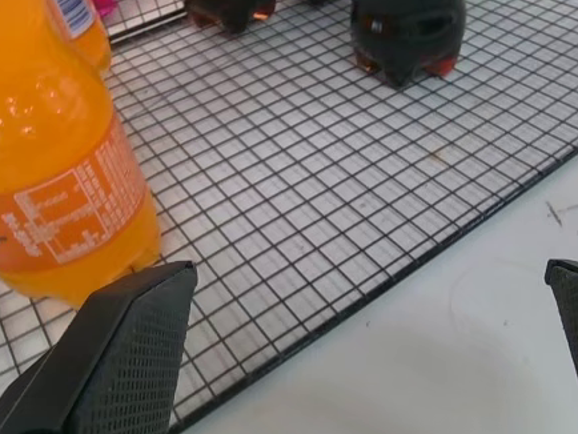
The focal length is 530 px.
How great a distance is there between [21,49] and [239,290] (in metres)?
0.105

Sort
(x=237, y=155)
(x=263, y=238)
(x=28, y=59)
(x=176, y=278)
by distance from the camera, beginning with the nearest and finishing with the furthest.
(x=176, y=278) < (x=28, y=59) < (x=263, y=238) < (x=237, y=155)

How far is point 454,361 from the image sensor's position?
168 millimetres

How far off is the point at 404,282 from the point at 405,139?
0.279ft

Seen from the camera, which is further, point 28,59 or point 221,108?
point 221,108

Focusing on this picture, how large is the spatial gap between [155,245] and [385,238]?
0.091m

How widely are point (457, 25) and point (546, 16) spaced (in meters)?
0.091

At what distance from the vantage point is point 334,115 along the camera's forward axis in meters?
0.269

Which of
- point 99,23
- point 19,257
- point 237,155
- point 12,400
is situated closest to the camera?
point 12,400

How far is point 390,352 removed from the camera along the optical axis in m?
0.173

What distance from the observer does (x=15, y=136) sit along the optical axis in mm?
152

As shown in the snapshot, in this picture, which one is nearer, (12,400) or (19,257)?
(12,400)

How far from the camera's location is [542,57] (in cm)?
28.2

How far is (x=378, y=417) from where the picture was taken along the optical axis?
15.9 centimetres

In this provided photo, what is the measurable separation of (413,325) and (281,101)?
0.151 metres

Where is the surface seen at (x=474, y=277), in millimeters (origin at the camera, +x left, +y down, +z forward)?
(-68, 22, 189)

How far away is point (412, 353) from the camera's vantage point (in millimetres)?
172

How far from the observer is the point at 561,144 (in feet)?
0.765

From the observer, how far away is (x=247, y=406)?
0.167 meters

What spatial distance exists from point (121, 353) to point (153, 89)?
258 millimetres

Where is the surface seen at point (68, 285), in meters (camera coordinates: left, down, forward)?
(0.078, 0.025, 0.192)

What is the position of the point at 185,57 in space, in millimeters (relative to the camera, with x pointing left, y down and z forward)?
(63, -97, 328)

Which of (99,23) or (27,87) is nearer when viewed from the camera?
(27,87)
